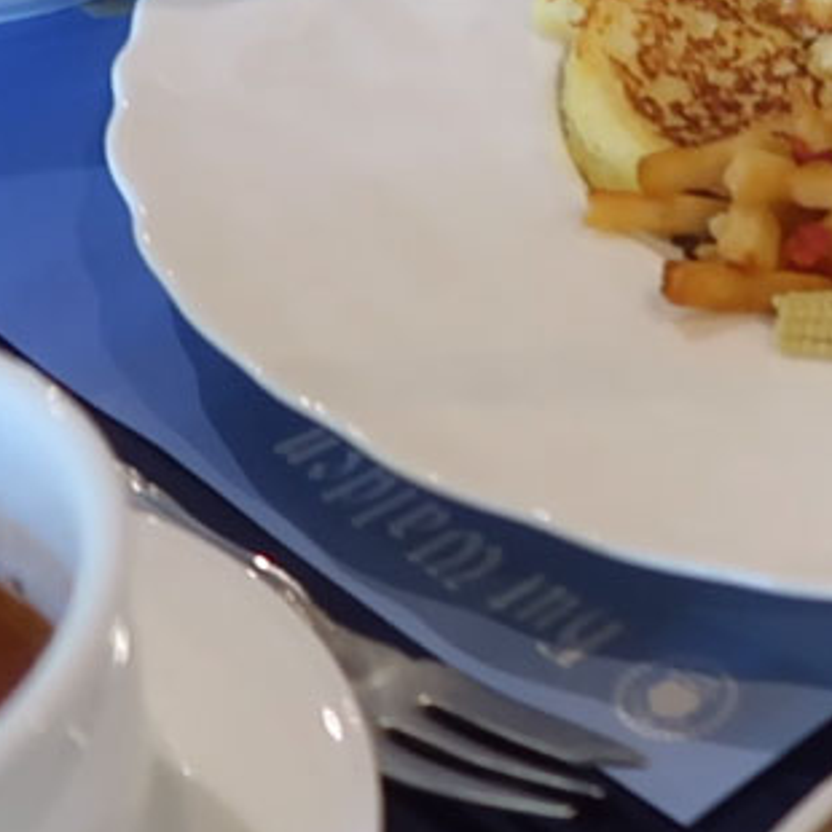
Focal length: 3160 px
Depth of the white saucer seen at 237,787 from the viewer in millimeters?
That's 405mm.
